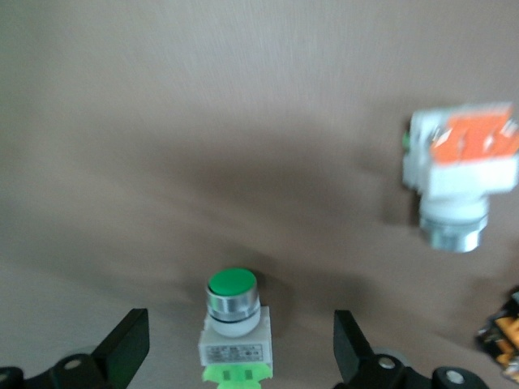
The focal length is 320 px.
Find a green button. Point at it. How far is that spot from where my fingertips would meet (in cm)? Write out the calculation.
Where the fingertips would meet: pixel (242, 316), depth ≈ 16.4 cm
Green button: pixel (233, 281), depth ≈ 16.6 cm
Forward = object depth - fingertip depth = 16.6 - 16.4 = 0.2 cm
Right of the fingertips ≈ -0.5 cm
Down from the fingertips ≈ -1.8 cm
Total distance = √(forward² + right² + down²) = √(0.2² + (-0.5)² + (-1.8)²) = 1.9 cm
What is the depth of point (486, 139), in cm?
12.7
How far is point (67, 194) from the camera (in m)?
0.165
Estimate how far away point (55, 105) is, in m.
0.150
